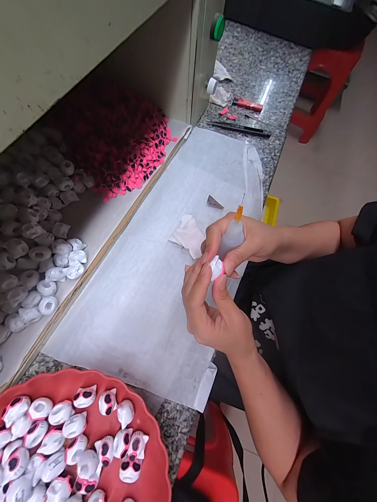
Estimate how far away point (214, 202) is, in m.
0.362
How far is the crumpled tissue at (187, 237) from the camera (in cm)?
33.5
